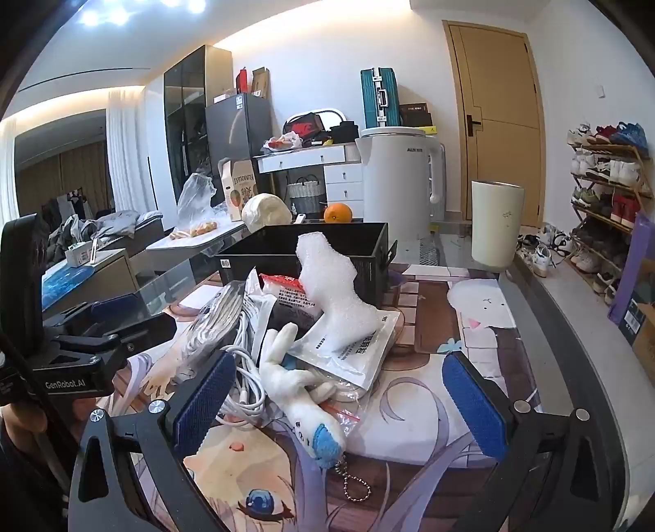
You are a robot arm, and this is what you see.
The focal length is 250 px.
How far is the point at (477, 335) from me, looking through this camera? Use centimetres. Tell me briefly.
21 centimeters, roughly.
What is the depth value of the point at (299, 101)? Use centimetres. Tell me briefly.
About 207 centimeters.
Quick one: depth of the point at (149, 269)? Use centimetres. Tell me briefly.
About 154 centimeters from the camera.
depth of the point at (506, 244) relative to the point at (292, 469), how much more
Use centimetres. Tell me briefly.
About 18 centimeters further away.
